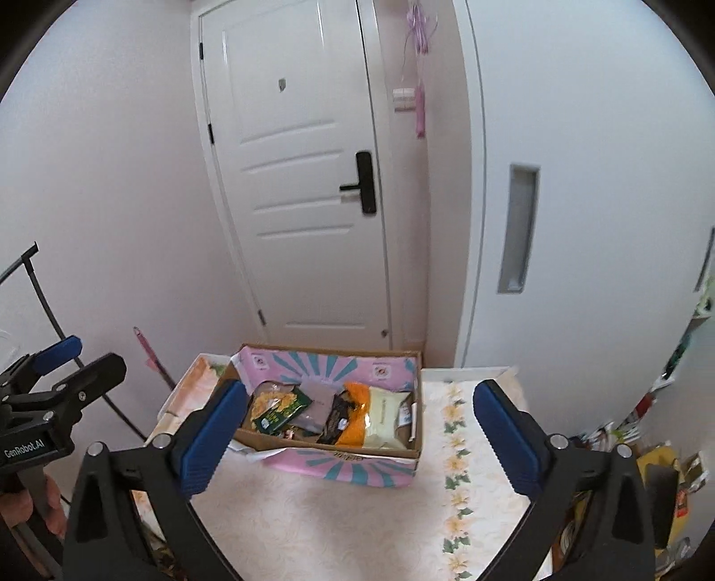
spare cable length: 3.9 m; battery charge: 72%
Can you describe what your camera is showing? An open cardboard box of packets sits on a table with a floral pattern, with a closed white door behind it and blue-padded gripper fingers in the foreground.
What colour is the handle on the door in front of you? Black
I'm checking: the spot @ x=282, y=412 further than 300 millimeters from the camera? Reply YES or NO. YES.
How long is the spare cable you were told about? 3.9 m
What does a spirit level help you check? It helps check whether a surface is perfectly horizontal or vertical.
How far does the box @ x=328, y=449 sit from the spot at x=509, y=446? 261 millimeters.
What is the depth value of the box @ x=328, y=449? 291 millimeters.
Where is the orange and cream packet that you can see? It is inside the open cardboard box on the table.
